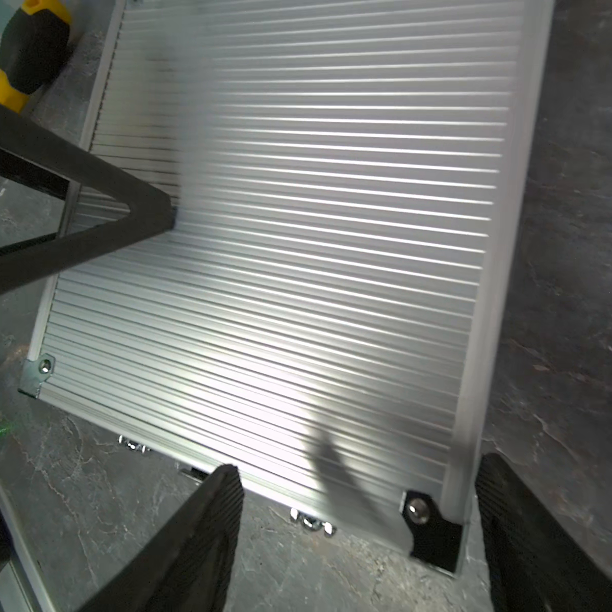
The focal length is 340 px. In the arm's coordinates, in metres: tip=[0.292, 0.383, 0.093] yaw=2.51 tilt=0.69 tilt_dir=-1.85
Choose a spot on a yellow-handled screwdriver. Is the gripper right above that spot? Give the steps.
Yellow-handled screwdriver: at (36, 32)
Going straight down, the gripper lands at: (368, 476)
Offset right in the picture ≈ -0.262 m
Offset up in the picture ≈ 0.260 m
Picture right, in the arm's axes = (cos(yaw), sin(yaw)) = (cos(2.51), sin(2.51)) = (-0.807, 0.590)
Picture up, in the arm's axes = (-sin(yaw), cos(yaw)) = (-0.590, -0.807)
Move = offset right × picture right + offset up × picture up = -0.262 × (-0.807, 0.590) + 0.260 × (-0.590, -0.807) = (0.058, -0.364) m
Target = tip + move = (0.292, 0.383) + (0.058, -0.364) = (0.350, 0.019) m
Distance to move = √(0.058² + (-0.364)²) = 0.369 m
Lined up (within 0.02 m)? 0.369 ≥ 0.02, so no
